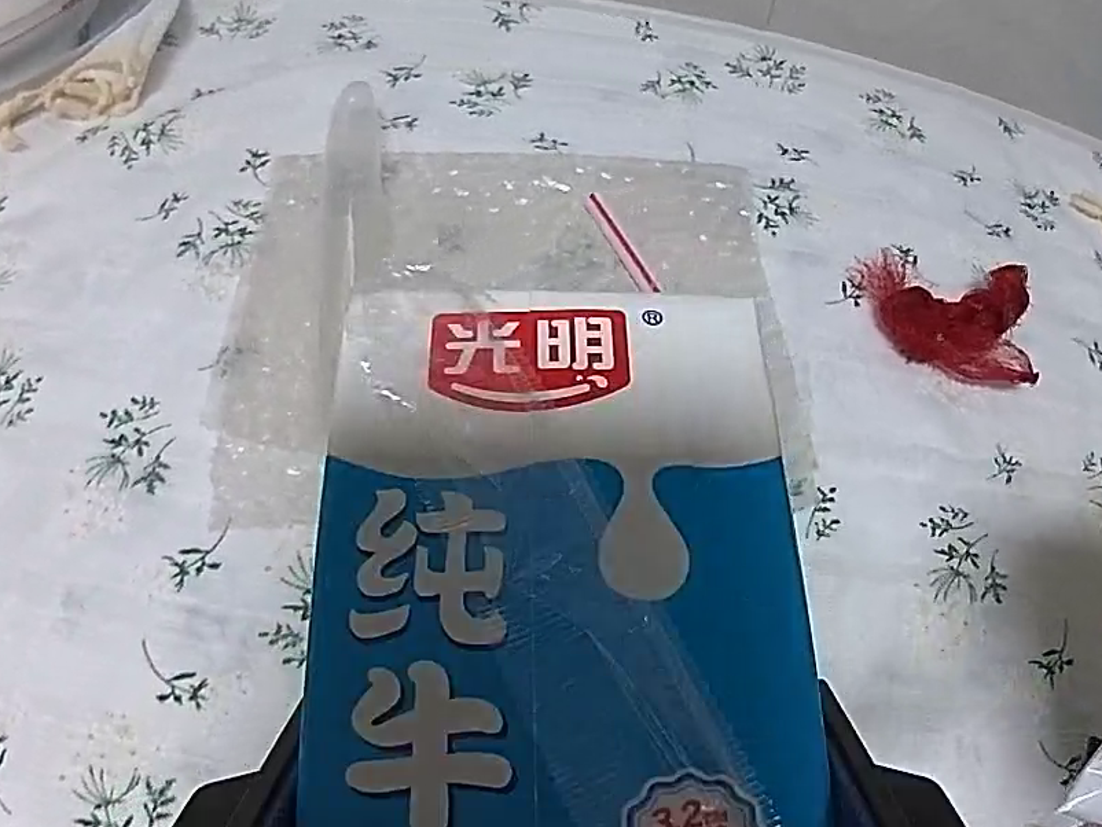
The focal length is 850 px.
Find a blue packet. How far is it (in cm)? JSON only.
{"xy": [566, 774], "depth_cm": 9.2}
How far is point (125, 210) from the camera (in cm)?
34.3
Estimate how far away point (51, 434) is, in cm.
28.5
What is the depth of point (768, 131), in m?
0.407
